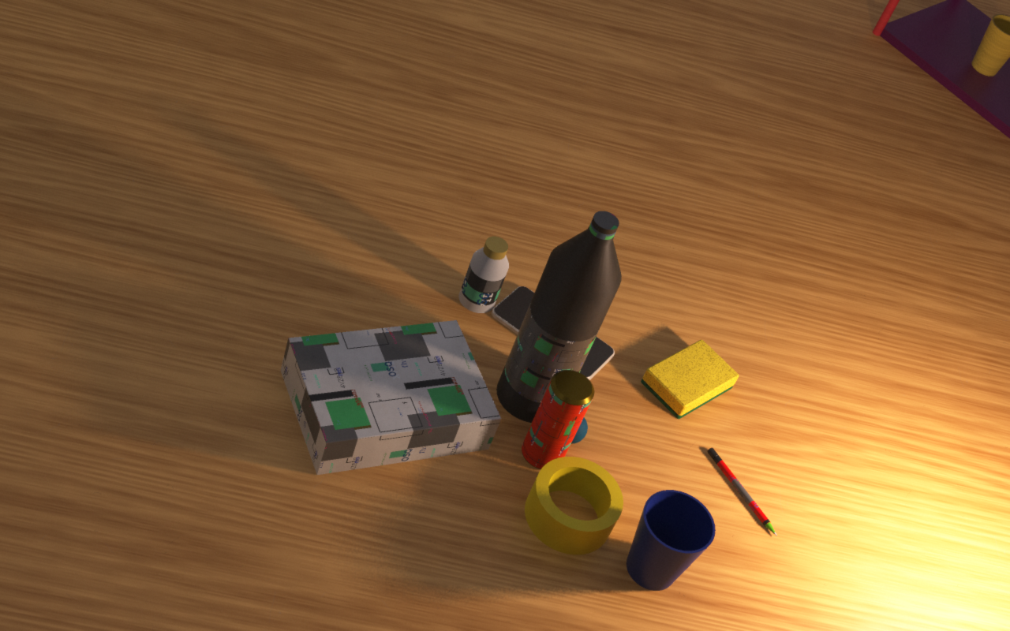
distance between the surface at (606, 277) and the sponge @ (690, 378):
0.3 m.
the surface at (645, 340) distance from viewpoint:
2.0 m.
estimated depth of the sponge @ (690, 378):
1.9 m.
